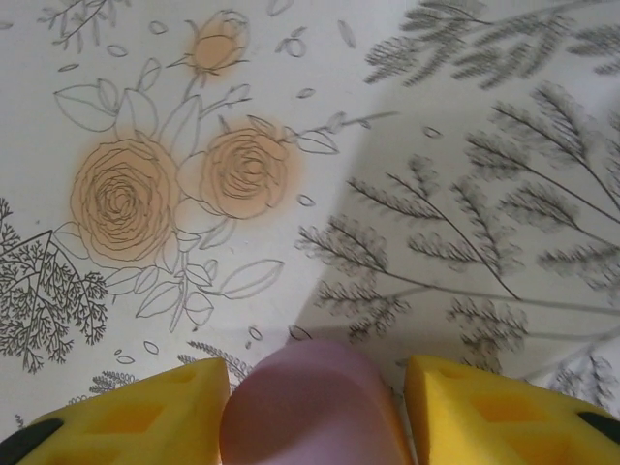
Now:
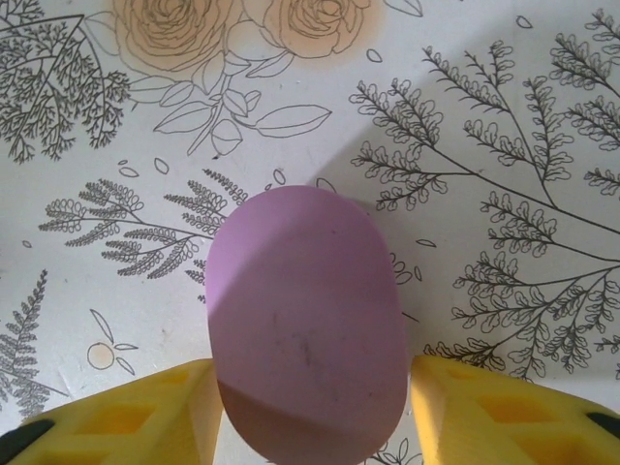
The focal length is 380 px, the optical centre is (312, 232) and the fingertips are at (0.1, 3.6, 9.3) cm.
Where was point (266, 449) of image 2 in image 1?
out of view
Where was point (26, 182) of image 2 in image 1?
[43, 389]
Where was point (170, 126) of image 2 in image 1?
[148, 310]
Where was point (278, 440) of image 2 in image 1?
out of view
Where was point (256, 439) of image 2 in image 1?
out of view
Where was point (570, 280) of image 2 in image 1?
[555, 365]
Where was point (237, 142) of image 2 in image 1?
[210, 311]
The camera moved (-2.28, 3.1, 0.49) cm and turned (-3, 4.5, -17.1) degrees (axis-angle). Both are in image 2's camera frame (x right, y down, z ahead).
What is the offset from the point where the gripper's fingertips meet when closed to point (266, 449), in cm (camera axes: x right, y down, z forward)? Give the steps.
Match in image 1: out of view, so can't triangulate
Depth ≈ 8.4 cm
Right of the camera = (x − centre x) × depth / focal length = (266 − 312) × 8.4 / 380 = -1.0 cm
Down from the camera = (y − centre y) × depth / focal length = (449 − 232) × 8.4 / 380 = 4.8 cm
Offset = (right, down, depth) − fingertips = (-1.0, 4.8, 8.4) − (0.1, 3.6, 9.3) = (-1.1, 1.2, -0.9) cm
Between the fingers? yes
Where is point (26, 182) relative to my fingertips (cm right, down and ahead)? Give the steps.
Match in image 1: (43, 389)
Lens distortion: small
Without the rotation = (43, 389) rotated by (3, -4.5, 17.1) degrees = (-34, 282)
Parallax in y = 282 − 182 = 100 px
Pixels from centre = 282 − 232 = 50 px
Depth = (focal length × move down − pixels from centre × move ahead) / parallax = (380 × 3.1 − 50 × 0.49) / 100 = (1178 − 24.5) / 100 = 1153.5 / 100 = 11.5 cm
Right of the camera ≈ -8.8 cm
Down from the camera ≈ -1.5 cm
Offset = (right, down, depth) − fingertips = (-8.8, -1.5, 11.5) − (0.1, 3.6, 9.3) = (-8.9, -5.1, 2.2) cm
Between the fingers? no
